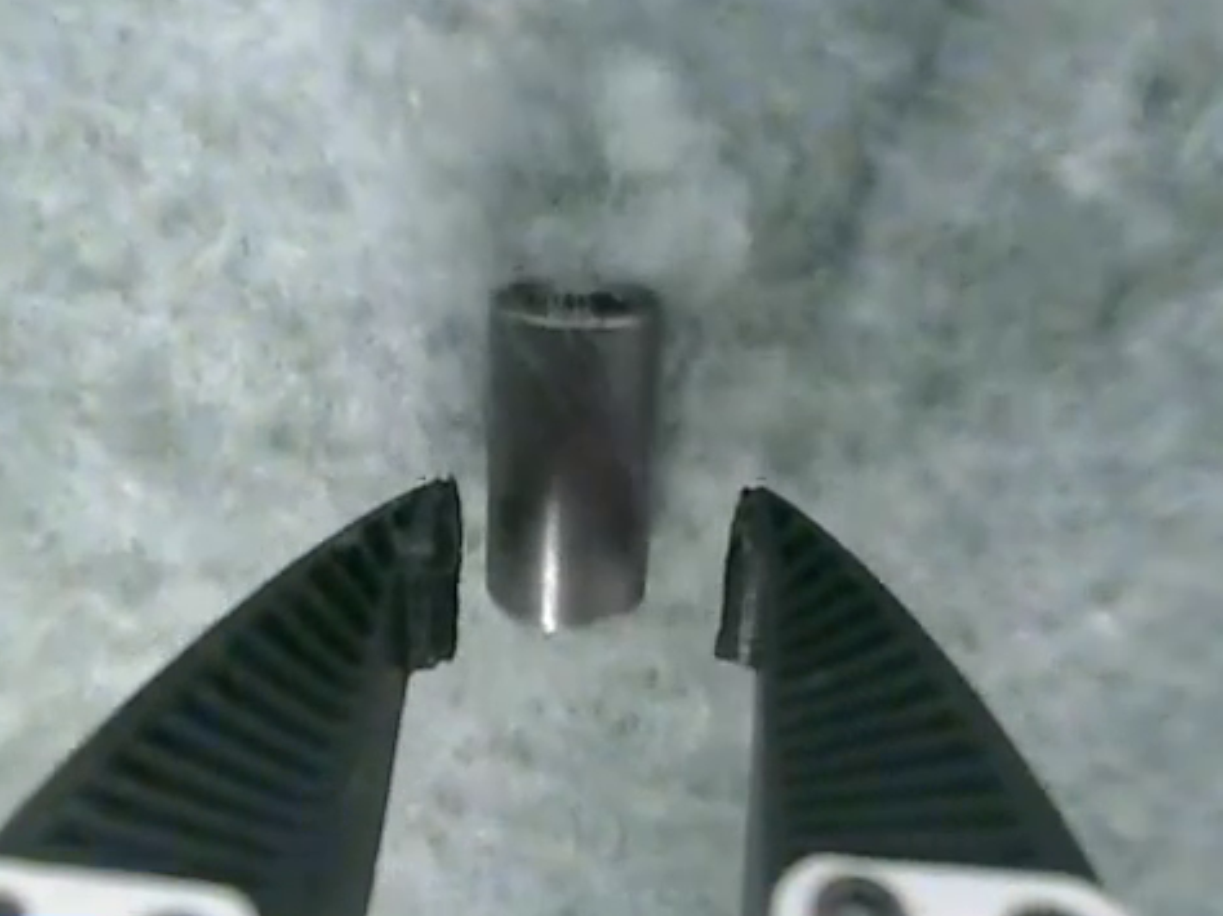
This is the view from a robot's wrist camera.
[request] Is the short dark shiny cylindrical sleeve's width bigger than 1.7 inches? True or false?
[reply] False.
